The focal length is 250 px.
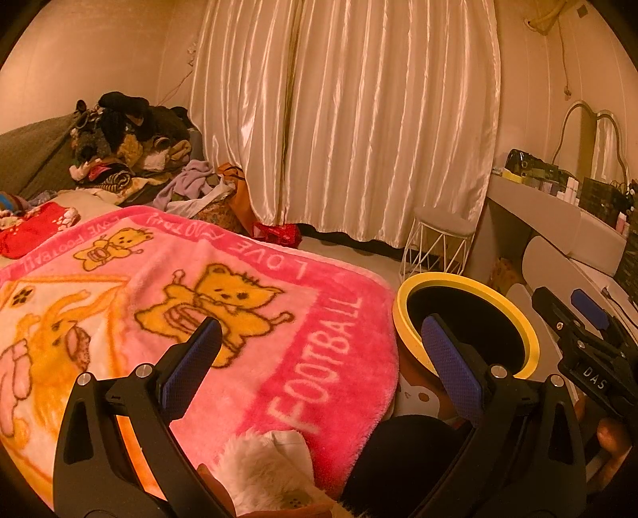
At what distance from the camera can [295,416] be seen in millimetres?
195

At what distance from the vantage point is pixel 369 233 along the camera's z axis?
153.9 cm

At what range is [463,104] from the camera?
1027 millimetres

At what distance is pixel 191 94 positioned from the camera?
1.44 meters

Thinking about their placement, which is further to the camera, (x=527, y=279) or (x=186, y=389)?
(x=527, y=279)

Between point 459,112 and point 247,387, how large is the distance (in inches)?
60.98

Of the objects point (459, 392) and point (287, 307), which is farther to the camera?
point (287, 307)

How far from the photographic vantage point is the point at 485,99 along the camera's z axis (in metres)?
0.95

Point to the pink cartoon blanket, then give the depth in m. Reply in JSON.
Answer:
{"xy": [199, 303], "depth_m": 0.324}

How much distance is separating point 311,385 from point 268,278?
22.3cm

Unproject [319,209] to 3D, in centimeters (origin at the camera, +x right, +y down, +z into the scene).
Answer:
(0.1, -28.4, 157.7)

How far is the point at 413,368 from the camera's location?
0.27m

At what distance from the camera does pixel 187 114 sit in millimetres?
1526

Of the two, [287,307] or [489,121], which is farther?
[489,121]

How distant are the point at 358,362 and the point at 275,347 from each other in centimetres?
10.3

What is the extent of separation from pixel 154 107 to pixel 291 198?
1.38 m

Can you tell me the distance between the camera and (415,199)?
1.37m

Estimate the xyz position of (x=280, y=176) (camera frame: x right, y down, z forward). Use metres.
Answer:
(-0.245, -0.489, 1.499)
